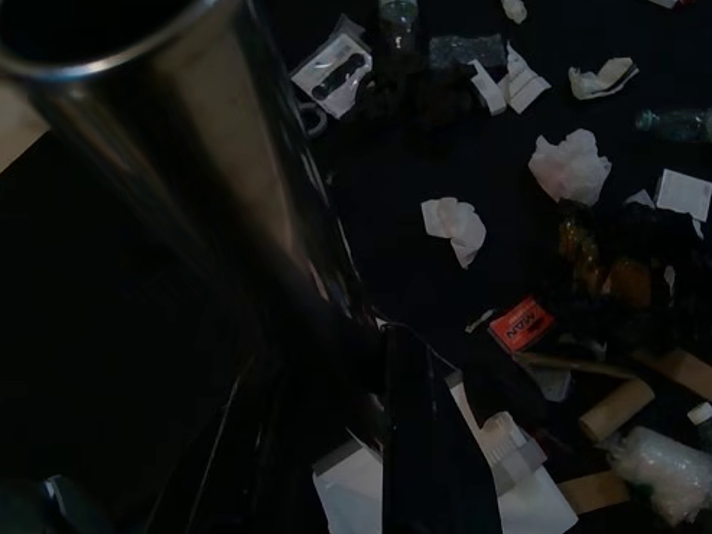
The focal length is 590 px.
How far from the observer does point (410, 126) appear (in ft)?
2.342

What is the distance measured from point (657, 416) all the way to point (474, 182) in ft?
1.058

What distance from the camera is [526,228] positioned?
656 millimetres

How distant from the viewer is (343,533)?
54.3 centimetres

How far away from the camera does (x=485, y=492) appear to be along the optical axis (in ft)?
0.226

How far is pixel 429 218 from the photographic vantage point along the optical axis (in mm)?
669

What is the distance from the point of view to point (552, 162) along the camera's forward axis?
63.5 cm

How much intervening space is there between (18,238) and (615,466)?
71.8 cm

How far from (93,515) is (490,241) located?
0.459m

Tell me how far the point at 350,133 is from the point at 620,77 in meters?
0.341

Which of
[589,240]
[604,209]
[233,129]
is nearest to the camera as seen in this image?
[233,129]

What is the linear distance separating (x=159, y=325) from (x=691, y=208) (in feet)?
2.021

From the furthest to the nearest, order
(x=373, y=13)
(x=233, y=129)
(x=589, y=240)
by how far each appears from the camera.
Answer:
1. (x=373, y=13)
2. (x=589, y=240)
3. (x=233, y=129)

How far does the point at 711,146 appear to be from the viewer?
2.195 ft

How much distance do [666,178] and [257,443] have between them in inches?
27.61

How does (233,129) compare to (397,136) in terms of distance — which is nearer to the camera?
(233,129)

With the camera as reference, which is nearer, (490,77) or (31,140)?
(490,77)

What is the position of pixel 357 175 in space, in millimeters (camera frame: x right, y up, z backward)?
(3, 109, -700)

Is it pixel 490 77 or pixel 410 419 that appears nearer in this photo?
pixel 410 419

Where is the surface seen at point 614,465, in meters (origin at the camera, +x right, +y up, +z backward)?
(0.252, -0.194, -0.549)

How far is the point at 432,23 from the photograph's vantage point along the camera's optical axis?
765 mm

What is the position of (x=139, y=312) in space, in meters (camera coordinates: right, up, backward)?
(-0.245, -0.052, -0.680)

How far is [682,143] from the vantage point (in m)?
0.673
